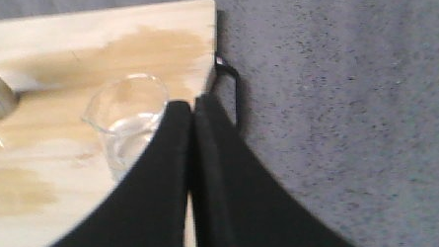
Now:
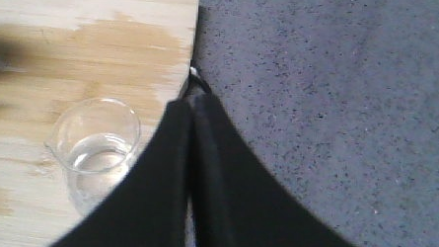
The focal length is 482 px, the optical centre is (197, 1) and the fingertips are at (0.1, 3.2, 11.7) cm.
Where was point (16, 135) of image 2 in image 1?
[56, 137]
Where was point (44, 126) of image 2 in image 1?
[83, 126]
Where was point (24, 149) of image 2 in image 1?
[64, 147]
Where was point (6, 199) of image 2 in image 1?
[50, 190]
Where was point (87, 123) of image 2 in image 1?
[123, 106]
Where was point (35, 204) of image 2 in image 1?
[78, 190]
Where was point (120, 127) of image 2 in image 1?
[157, 107]
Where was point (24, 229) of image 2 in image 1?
[69, 212]
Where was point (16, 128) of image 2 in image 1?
[56, 131]
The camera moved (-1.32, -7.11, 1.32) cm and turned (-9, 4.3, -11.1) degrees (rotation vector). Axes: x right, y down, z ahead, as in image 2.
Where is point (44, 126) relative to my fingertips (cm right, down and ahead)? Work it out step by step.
Match in image 1: (83, 126)
Lens distortion: small
With the camera's turn undone = (83, 126) rotated by (9, -4.3, 11.1) degrees = (33, 23)
Disparity in y = 23 - 126 = -103 px
Pixels from centre = 23 - 1 = 22 px
Depth = (focal length × move down - pixels from centre × move ahead) / disparity = (482 × (-7.11) - 22 × 1.32) / (-103) = (-3427.02 - 29.04) / (-103) = -3456.06 / (-103) = 33.6 cm
Right of the camera = (x - centre x) × depth / focal length = (44 - 197) × 33.6 / 482 = -10.7 cm
Down from the camera = (y - centre y) × depth / focal length = (126 - 1) × 33.6 / 482 = 8.7 cm
Offset = (right, down, depth) - fingertips = (-10.7, 8.7, 33.6) - (0.1, 3.2, 11.7) = (-10.8, 5.5, 21.9) cm
Between the fingers? no
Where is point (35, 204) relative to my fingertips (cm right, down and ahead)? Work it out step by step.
Match in image 1: (78, 190)
Lens distortion: small
With the camera's turn undone = (78, 190) rotated by (9, -4.3, 11.1) degrees = (19, 82)
Disparity in y = 82 - 204 = -122 px
Pixels from centre = 82 - 1 = 81 px
Depth = (focal length × move down - pixels from centre × move ahead) / disparity = (482 × (-7.11) - 81 × 1.32) / (-122) = (-3427.02 - 106.92) / (-122) = -3533.94 / (-122) = 29.0 cm
Right of the camera ≈ -9.7 cm
Down from the camera ≈ 12.0 cm
Offset = (right, down, depth) - fingertips = (-9.7, 12.0, 29.0) - (0.1, 3.2, 11.7) = (-9.8, 8.8, 17.3) cm
Between the fingers? no
